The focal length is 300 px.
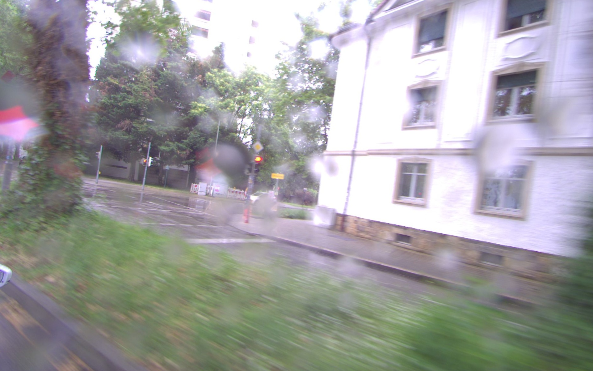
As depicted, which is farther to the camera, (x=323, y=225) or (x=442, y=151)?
(x=323, y=225)

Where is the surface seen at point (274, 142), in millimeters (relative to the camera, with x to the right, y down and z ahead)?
(-2807, -5975, 36574)

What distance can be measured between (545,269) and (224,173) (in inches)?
1471

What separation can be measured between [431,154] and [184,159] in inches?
1209

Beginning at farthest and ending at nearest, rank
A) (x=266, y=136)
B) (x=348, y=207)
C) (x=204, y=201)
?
(x=266, y=136) > (x=204, y=201) > (x=348, y=207)

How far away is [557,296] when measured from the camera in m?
7.45

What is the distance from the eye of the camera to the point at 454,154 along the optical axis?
11.1m

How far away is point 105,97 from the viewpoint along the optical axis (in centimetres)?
3341

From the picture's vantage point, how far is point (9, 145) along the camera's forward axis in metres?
8.25

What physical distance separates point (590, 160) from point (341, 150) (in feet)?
30.4

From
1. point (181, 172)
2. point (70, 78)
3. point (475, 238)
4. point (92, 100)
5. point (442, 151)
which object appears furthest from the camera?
point (181, 172)

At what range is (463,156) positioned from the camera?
10984 millimetres

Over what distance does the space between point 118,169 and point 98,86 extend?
46426mm

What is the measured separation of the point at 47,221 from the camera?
547cm

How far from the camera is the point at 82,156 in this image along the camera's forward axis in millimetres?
6135

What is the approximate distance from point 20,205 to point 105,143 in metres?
35.9

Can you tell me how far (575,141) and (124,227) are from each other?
1220 centimetres

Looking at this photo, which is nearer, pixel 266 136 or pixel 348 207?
pixel 348 207

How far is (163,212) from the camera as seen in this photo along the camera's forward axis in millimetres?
13417

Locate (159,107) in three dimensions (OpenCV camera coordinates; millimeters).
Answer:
(-15217, -9123, 33535)

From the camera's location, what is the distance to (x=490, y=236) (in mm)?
10076

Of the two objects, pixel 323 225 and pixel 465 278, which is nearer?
pixel 465 278

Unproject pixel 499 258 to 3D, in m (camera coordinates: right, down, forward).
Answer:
(6.55, 2.02, 9.91)
